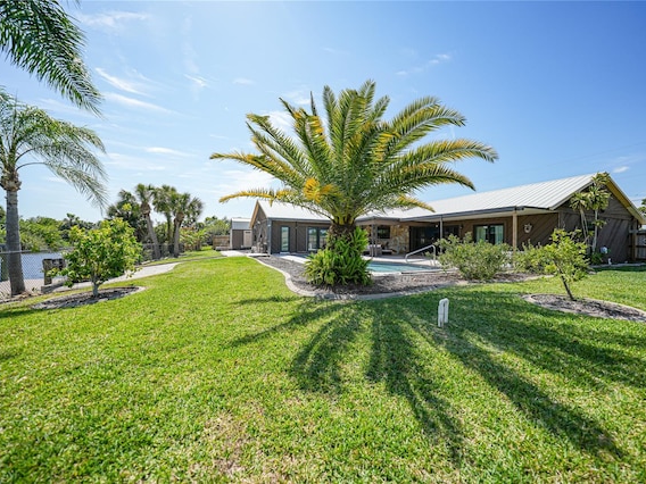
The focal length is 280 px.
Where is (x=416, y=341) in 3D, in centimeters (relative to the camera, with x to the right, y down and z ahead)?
(141, 149, 425)

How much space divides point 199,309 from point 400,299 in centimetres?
462

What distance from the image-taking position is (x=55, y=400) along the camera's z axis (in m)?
2.75

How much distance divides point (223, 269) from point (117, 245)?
519 cm

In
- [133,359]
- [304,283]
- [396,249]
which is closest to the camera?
[133,359]

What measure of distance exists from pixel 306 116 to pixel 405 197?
4.83 metres

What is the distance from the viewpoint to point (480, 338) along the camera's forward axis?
14.5 ft

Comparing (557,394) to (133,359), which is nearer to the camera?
(557,394)

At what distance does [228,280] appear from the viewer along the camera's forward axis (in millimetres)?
9630

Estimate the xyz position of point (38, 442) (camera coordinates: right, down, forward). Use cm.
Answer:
(-225, 158, 219)

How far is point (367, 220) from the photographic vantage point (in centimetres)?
1967

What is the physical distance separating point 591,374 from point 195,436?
429 cm

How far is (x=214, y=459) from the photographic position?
2.09 m

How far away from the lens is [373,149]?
23.0ft

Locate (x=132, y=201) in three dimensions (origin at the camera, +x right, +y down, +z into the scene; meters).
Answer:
(-18.33, -3.90, 26.77)

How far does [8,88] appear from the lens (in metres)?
7.98

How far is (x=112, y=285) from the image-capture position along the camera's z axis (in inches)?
367

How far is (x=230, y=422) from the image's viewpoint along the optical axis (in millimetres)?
2479

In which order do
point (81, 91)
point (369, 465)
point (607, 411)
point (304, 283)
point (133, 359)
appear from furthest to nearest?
point (304, 283), point (81, 91), point (133, 359), point (607, 411), point (369, 465)

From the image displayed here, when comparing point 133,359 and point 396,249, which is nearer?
point 133,359

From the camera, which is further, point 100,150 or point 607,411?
point 100,150

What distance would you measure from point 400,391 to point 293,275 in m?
7.98

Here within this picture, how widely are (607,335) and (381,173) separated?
5.65 m
